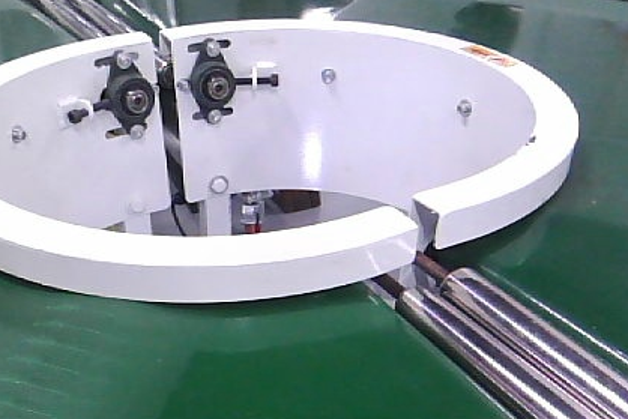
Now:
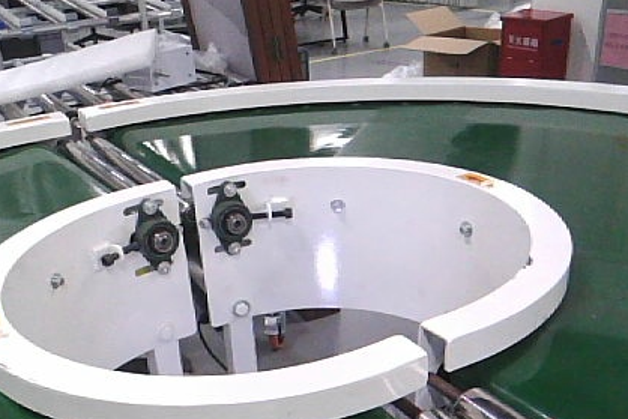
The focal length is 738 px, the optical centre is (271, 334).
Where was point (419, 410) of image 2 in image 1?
[403, 288]
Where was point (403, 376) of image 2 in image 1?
[388, 251]
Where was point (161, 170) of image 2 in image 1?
[137, 25]
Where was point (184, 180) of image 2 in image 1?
[162, 35]
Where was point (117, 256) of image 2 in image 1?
[86, 113]
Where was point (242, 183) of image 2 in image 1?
[226, 42]
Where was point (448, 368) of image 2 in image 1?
[437, 245]
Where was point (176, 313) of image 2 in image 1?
[149, 183]
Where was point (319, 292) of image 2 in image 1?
[302, 172]
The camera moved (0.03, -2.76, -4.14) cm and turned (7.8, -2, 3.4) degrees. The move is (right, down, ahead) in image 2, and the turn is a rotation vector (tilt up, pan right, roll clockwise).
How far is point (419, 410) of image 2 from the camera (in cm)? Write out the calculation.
Match in image 1: (403, 288)
Lens distortion: small
With the camera's turn undone = (403, 288) rotated by (-7.8, 2, -3.4) degrees = (430, 380)
Disparity in y = 380 - 410 = -30 px
Pixels from centre = 380 - 334 = 46 px
Depth = (focal length * move down - pixels from centre * move ahead) / disparity = (738 * (-2.76) - 46 * (-4.14)) / (-30) = (-2036.88 - (-190.44)) / (-30) = -1846.44 / (-30) = 61.5 cm
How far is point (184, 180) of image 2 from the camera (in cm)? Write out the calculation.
Match in image 1: (162, 35)
Lens distortion: small
With the camera's turn undone = (162, 35) rotated by (-7.8, 2, -3.4) degrees = (179, 153)
Disparity in y = 153 - 180 = -27 px
Pixels from centre = 153 - 334 = -181 px
Depth = (focal length * move down - pixels from centre * move ahead) / disparity = (738 * (-2.76) - (-181) * (-4.14)) / (-27) = (-2036.88 - 749.34) / (-27) = -2786.22 / (-27) = 103.2 cm
